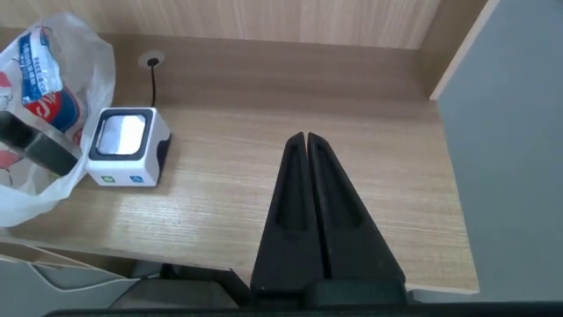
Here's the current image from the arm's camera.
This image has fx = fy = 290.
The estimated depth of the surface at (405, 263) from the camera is 34.0 cm.
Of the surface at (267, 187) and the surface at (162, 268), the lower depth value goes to the surface at (267, 187).
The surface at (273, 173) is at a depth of 41.0 cm.
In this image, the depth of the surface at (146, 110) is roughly 40.0 cm.
